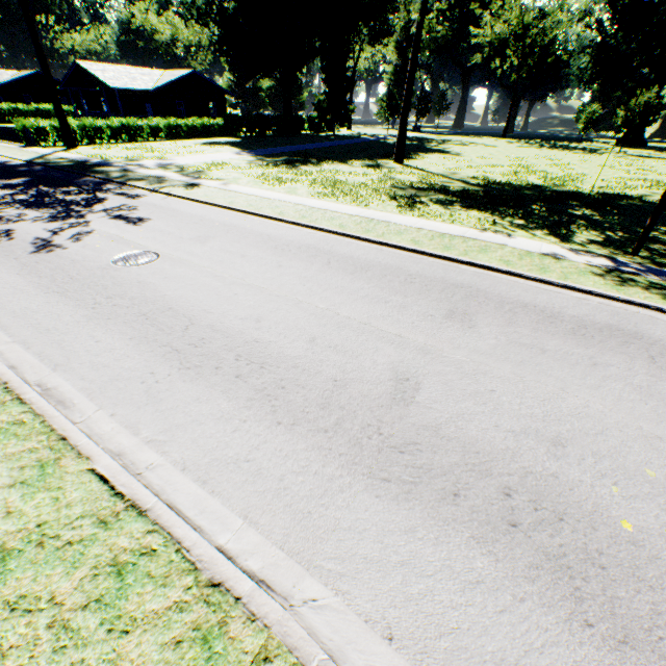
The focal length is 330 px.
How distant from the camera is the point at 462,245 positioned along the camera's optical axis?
10328mm

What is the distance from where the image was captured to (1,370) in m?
4.95

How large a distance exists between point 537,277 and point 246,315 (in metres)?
7.24

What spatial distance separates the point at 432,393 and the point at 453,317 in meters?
2.43

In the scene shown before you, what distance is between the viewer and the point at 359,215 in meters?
12.8

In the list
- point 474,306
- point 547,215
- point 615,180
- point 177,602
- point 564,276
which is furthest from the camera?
point 615,180

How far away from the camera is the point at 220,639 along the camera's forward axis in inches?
100

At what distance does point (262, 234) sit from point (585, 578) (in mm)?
10585

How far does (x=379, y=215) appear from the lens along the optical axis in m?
12.9

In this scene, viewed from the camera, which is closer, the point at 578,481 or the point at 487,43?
the point at 578,481

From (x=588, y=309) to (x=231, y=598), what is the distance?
8.39m

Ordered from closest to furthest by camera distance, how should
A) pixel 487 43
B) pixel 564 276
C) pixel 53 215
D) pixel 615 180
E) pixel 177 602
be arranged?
pixel 177 602, pixel 564 276, pixel 53 215, pixel 615 180, pixel 487 43

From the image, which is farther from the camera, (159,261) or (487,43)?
(487,43)

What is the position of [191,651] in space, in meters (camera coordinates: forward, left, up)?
(2.49, 1.05, -2.38)

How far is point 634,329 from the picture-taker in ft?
22.0

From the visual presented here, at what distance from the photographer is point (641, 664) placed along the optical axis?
2572mm

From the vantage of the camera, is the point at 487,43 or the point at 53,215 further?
the point at 487,43

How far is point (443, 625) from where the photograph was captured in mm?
2729

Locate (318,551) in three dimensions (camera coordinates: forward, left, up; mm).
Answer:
(3188, 134, -2087)

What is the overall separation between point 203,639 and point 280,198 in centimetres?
1485

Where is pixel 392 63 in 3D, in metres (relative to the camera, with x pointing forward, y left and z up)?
(67.62, -12.15, 54.63)

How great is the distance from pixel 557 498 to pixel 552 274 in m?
6.82

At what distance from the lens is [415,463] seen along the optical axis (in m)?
4.00
